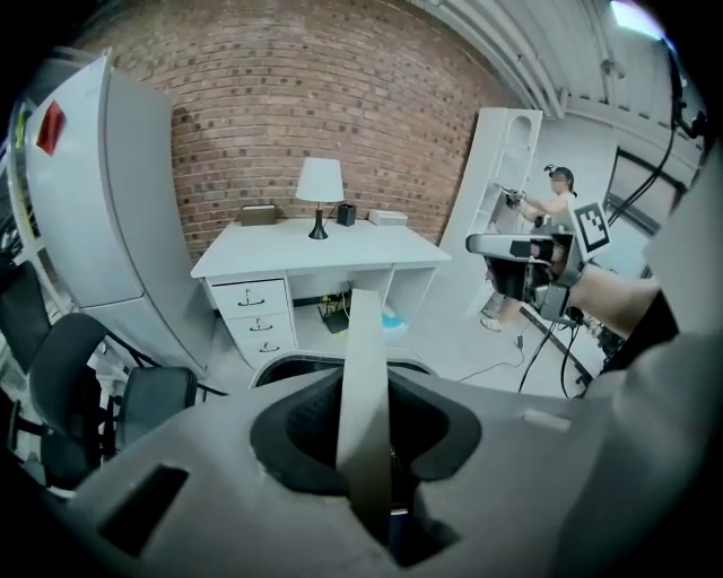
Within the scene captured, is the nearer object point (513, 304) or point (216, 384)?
point (216, 384)

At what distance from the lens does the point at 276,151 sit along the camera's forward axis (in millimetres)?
764

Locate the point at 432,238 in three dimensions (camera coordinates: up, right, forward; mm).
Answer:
(483, 728, 1659)

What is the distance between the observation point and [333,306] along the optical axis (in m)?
1.471

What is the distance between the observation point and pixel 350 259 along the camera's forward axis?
2.298 feet

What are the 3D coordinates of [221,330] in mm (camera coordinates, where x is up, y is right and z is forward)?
(-346, -1073, 1079)

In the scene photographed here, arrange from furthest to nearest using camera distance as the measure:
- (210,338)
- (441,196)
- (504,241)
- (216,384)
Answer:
1. (441,196)
2. (210,338)
3. (216,384)
4. (504,241)

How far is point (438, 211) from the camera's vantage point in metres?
1.478

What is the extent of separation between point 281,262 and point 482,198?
5.158 ft

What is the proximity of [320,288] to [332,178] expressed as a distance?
3.053 ft

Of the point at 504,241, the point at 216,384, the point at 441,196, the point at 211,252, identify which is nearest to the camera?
the point at 504,241

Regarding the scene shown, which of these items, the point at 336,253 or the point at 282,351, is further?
the point at 282,351

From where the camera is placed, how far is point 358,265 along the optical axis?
0.719 m

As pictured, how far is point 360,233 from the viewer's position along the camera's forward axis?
0.974 meters

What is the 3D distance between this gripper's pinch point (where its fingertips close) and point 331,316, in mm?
1293

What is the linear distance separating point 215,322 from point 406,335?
1550mm

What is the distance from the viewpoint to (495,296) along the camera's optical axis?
2.014 metres

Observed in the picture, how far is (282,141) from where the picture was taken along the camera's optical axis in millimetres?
743

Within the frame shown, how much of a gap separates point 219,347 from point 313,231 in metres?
1.053

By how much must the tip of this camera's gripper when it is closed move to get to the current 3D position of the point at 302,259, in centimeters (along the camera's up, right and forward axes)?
(15.6, -24.0, 53.3)

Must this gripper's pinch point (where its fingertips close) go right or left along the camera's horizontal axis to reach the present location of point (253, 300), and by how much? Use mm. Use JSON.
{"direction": "left", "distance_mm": 467}

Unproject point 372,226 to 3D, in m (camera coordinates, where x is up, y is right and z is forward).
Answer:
(0.404, 0.073, 1.128)

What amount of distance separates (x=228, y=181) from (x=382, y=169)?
988 millimetres

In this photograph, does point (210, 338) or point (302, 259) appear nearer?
point (302, 259)

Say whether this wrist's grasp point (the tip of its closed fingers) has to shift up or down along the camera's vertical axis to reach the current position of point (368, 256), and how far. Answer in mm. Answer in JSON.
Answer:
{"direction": "up", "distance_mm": 180}

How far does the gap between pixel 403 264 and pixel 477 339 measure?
1.241 metres

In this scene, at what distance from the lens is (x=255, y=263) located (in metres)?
0.574
